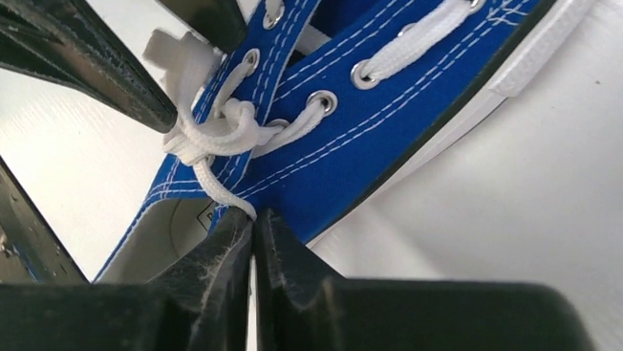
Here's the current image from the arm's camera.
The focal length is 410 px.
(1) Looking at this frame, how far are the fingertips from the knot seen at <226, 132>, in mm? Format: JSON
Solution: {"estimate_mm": 37}
